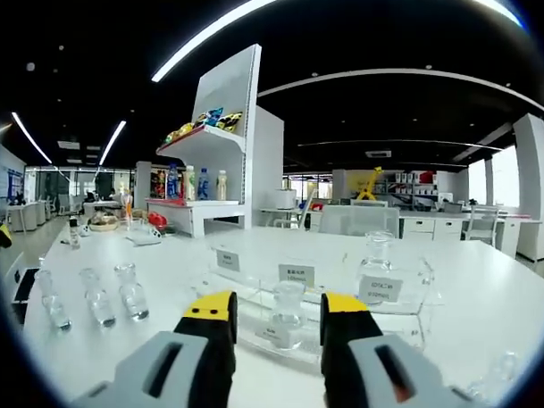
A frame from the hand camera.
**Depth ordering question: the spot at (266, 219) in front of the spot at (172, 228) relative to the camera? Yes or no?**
No

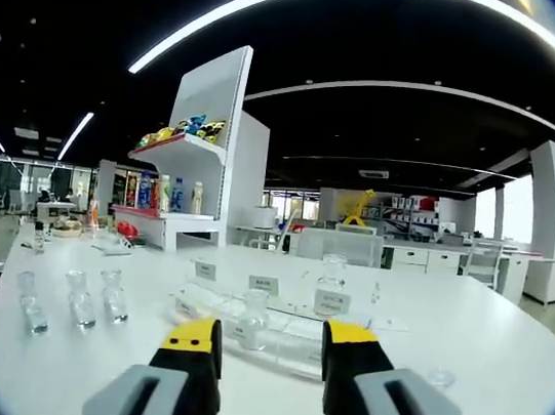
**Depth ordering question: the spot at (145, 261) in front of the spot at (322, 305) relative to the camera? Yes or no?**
No

